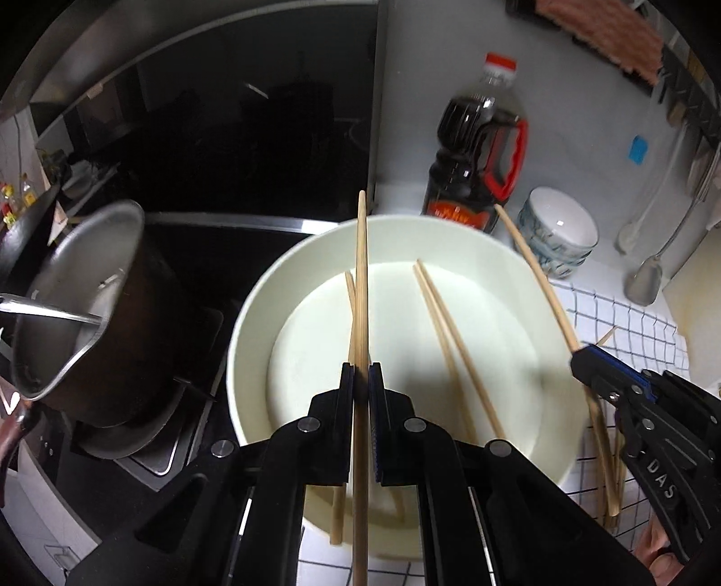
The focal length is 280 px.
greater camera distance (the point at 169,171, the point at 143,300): the point at 169,171
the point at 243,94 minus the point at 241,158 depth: -72 mm
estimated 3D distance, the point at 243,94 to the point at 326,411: 327 mm
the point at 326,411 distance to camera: 89 mm
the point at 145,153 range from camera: 296 mm
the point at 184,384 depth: 187 mm
